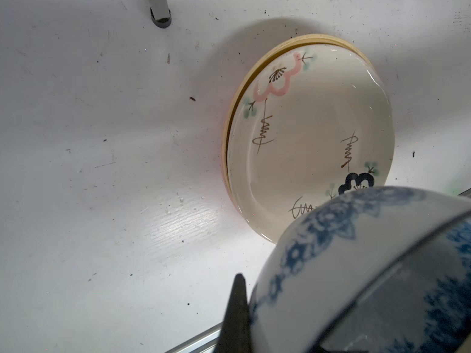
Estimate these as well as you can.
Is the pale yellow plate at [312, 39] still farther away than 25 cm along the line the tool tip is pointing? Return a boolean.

false

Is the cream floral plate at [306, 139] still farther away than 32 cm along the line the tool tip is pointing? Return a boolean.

false

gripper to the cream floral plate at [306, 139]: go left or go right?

right

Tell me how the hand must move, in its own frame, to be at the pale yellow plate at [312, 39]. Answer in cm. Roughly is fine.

5 right, then 10 up, then 15 forward

